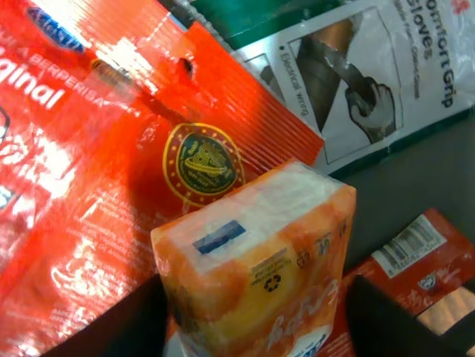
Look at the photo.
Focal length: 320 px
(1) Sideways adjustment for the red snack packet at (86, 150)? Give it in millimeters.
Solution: Maybe 44 mm left.
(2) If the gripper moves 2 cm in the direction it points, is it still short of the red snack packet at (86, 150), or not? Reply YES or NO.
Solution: NO.
